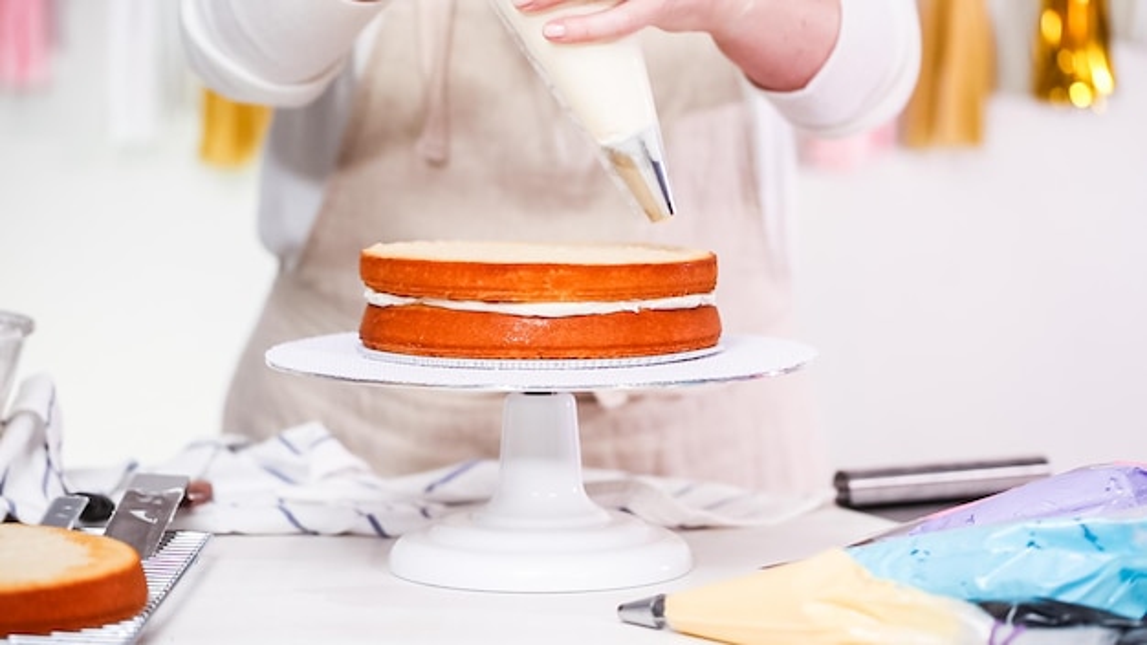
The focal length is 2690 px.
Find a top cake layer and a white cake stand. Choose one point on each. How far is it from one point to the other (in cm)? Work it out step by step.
Top cake layer: at (535, 270), depth ≈ 148.4 cm
White cake stand: at (541, 460), depth ≈ 154.7 cm
Offset across the image ≈ 10.8 cm
Depth offset = 154.7 − 148.4 = 6.3 cm
Total distance = √(offset across the image² + depth offset²) = √(10.8² + 6.3²) = 12.5 cm
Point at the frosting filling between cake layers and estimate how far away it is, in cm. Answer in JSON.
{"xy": [545, 306], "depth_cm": 148.0}
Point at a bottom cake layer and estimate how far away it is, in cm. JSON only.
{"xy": [535, 334], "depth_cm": 147.6}
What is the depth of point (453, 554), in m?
1.498
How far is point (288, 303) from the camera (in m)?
2.103
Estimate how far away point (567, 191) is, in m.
2.070
